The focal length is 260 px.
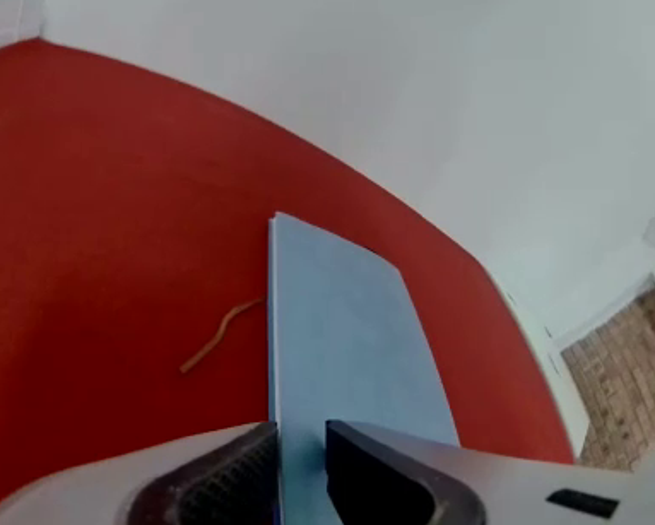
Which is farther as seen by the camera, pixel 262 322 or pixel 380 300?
pixel 380 300

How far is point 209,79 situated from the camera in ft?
1.146

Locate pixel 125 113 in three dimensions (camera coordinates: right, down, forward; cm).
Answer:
(-18.7, -15.1, 19.2)

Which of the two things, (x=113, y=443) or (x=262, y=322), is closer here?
(x=113, y=443)

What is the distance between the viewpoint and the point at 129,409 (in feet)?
0.226

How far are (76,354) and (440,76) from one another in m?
0.583

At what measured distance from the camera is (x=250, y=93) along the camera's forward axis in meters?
0.381

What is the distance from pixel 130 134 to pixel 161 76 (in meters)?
0.231

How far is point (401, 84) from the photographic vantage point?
1.354 ft

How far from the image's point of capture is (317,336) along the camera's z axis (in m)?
0.145

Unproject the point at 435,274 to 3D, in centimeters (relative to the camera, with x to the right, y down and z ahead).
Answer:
(16.6, 1.6, 38.9)

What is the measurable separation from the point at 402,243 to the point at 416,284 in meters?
0.087

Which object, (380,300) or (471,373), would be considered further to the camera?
(471,373)

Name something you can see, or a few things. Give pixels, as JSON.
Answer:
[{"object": "thin tan string", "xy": [204, 353]}]

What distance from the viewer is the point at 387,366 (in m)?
0.161

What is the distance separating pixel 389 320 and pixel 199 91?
41.6 cm

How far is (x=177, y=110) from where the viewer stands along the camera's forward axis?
0.252 meters

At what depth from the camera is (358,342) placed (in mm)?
158
